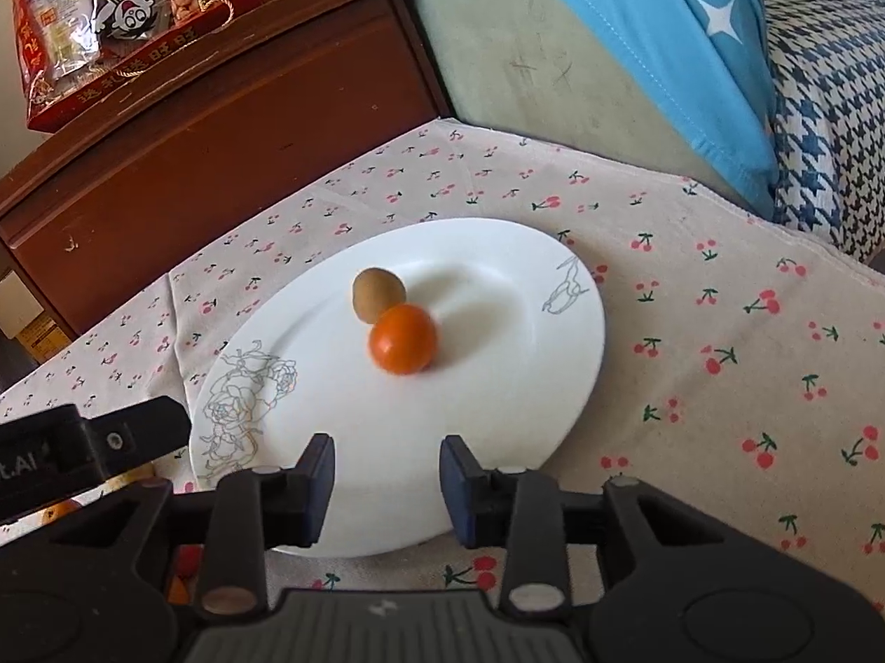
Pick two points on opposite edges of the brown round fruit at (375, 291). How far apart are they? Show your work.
Actual size ≈ 2.6 cm
Edges: (353, 307), (396, 277)
Apparent size = √((396 - 353)² + (307 - 277)²) = 52 px
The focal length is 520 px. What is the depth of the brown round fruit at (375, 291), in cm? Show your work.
Distance from the camera = focal length · actual size / apparent size = 520 · 2.6 / 52 = 26.0 cm
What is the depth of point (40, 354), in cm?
60.6
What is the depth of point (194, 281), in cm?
41.1
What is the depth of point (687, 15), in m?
0.18
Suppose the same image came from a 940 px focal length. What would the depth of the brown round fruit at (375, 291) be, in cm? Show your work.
Distance from the camera = focal length · actual size / apparent size = 940 · 2.6 / 52 = 47.0 cm
